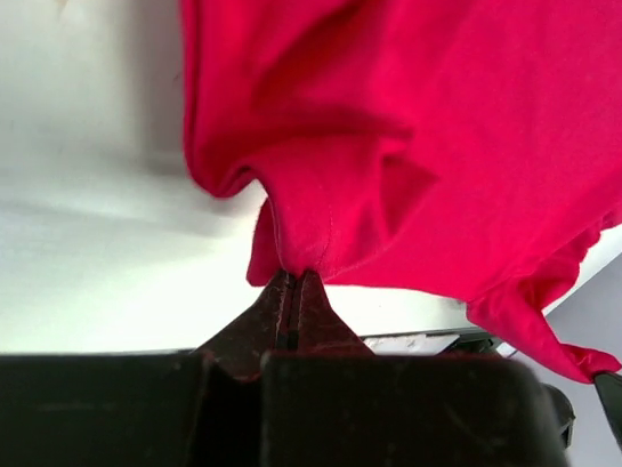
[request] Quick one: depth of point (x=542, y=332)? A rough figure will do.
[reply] Roughly 41 centimeters from the viewpoint.
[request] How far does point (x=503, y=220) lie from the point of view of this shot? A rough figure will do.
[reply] Point (x=503, y=220) sits about 31 centimeters away.
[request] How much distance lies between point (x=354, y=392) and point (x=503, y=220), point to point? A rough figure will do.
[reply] Around 31 centimeters.
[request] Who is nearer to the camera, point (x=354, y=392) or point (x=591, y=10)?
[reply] Point (x=354, y=392), by the look of it.
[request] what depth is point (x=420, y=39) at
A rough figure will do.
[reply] 16 centimeters.
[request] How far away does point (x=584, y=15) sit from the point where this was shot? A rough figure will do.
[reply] 20 centimeters or so.
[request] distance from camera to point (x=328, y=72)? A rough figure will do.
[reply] I'd say 14 centimeters.
